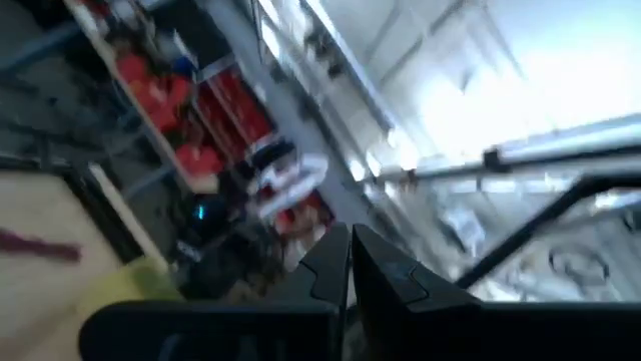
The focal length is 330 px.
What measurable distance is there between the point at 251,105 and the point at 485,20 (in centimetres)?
291.3

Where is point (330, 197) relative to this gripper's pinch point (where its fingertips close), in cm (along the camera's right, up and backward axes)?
(8.9, -16.0, -425.7)

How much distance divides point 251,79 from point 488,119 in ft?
9.48

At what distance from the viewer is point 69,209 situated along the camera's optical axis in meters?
0.63

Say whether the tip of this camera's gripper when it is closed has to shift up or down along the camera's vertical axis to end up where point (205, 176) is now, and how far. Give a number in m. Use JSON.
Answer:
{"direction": "up", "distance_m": 0.065}

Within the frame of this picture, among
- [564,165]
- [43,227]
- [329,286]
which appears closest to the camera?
[329,286]

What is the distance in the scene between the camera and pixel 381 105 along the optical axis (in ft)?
11.61

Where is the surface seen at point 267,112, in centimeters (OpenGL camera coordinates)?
(-72.2, 93.4, -428.0)

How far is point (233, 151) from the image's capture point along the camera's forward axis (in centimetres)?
422.2

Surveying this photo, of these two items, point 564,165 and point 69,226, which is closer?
point 69,226

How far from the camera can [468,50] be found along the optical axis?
2.40 m

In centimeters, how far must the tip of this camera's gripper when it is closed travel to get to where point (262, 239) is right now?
57.3

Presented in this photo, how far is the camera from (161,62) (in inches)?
101.98

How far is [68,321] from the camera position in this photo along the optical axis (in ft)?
1.54

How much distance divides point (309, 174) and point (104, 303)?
89.85 inches

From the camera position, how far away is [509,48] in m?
2.17

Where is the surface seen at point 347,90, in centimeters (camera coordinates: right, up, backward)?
(28.7, 109.3, -382.0)

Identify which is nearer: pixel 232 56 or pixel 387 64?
pixel 387 64

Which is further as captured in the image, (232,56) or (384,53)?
(232,56)

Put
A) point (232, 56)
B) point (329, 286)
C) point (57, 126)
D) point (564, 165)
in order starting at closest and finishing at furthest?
point (329, 286), point (564, 165), point (57, 126), point (232, 56)

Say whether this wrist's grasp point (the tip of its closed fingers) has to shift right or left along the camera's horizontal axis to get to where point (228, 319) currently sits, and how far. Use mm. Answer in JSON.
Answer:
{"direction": "left", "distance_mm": 20}

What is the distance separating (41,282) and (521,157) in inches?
96.76

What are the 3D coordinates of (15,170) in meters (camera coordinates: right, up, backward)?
(-0.534, 0.022, -0.558)

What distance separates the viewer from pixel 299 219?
3.18 meters

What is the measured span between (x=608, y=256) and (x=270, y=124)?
12.003ft

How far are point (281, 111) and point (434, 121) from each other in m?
2.01

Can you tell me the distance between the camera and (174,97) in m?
2.25
